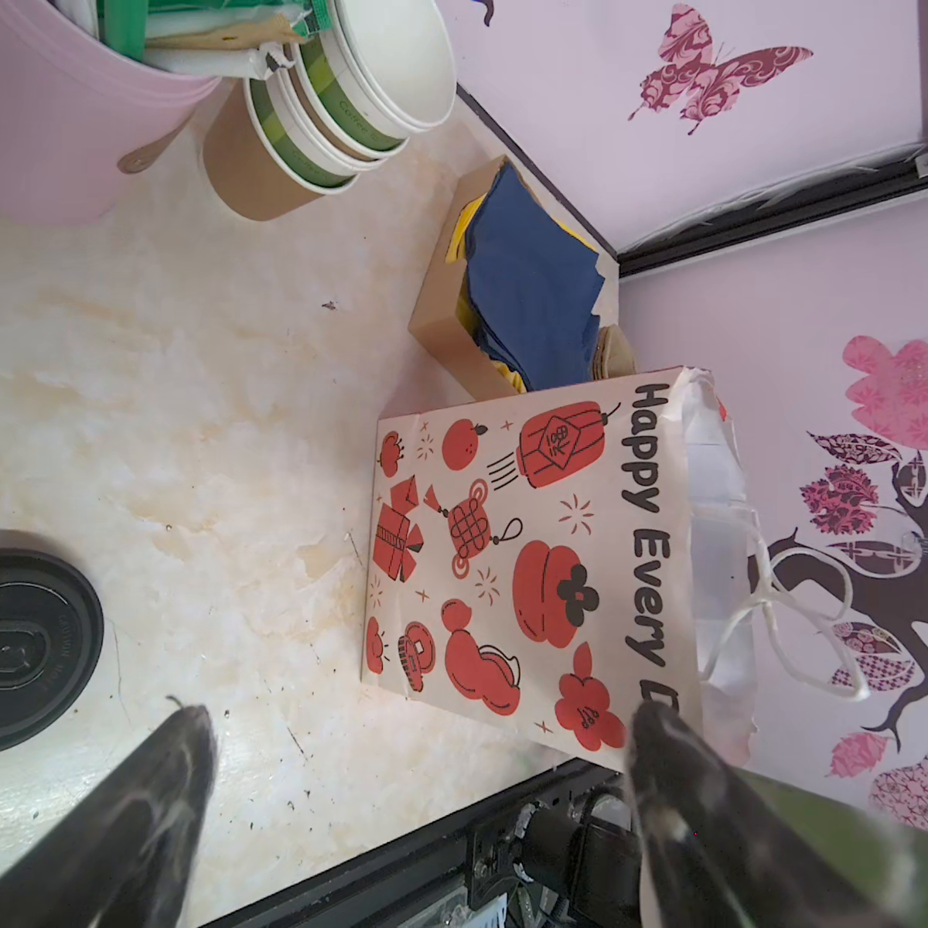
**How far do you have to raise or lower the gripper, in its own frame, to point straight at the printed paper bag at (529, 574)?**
11.8 centimetres down

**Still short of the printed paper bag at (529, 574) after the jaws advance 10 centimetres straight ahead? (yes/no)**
yes

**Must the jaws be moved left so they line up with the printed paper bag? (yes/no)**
no

